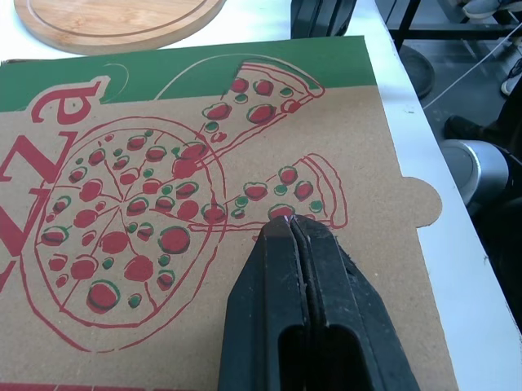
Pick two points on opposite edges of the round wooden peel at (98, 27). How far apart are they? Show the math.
Physical span: about 15.0 cm
Opposite edges: (26, 27), (202, 27)
Span in the image = 202 - 26 = 176 px
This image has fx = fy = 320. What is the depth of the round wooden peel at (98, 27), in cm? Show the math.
Depth = focal length * physical span / span in the image = 320 * 15.0 / 176 = 27.3 cm
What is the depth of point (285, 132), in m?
0.130
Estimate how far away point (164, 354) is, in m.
0.087
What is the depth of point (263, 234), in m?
0.080
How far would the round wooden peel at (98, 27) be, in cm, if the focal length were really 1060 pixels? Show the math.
Depth = focal length * physical span / span in the image = 1060 * 15.0 / 176 = 90.3 cm
